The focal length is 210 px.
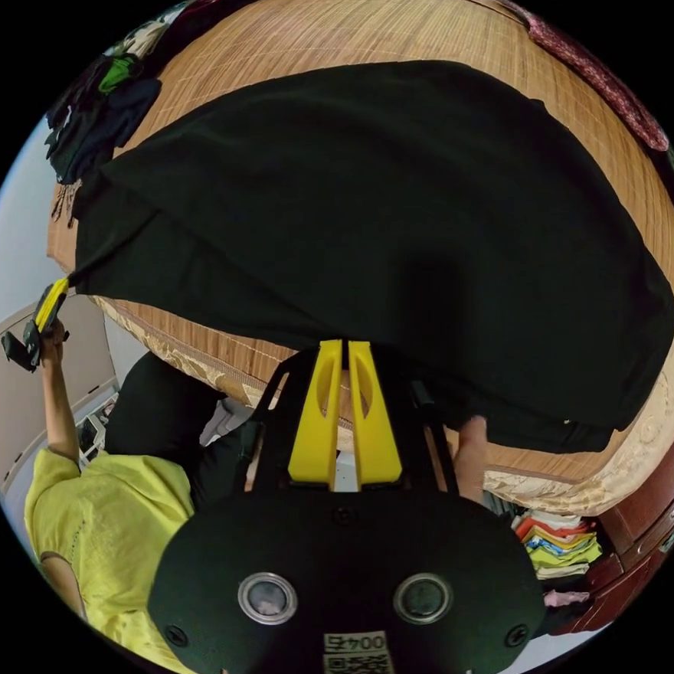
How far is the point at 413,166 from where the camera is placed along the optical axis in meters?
0.14

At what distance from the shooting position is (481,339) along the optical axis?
0.548ft

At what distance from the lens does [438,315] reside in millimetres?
170

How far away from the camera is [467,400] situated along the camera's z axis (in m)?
0.19

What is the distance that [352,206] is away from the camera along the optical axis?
0.526 ft

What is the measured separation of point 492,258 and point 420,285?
0.07m

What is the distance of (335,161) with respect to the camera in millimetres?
150

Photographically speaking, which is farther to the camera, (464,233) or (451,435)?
(451,435)

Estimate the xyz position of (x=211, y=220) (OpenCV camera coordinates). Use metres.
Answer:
(-0.130, -0.122, 0.183)

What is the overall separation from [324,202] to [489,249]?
5.74 inches

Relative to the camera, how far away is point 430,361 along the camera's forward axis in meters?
0.18

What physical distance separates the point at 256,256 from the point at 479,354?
0.23 metres

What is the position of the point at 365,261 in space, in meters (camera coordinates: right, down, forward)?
(0.024, -0.063, 0.171)

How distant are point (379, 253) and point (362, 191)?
5.5 centimetres

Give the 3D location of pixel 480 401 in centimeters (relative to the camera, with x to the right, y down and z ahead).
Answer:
(15.3, 6.6, 18.8)

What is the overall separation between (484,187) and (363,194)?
0.353 feet

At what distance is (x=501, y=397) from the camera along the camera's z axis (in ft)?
0.59

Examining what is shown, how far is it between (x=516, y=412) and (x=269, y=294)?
301 millimetres

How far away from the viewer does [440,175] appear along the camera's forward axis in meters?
0.14

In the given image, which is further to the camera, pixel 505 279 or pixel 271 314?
pixel 271 314
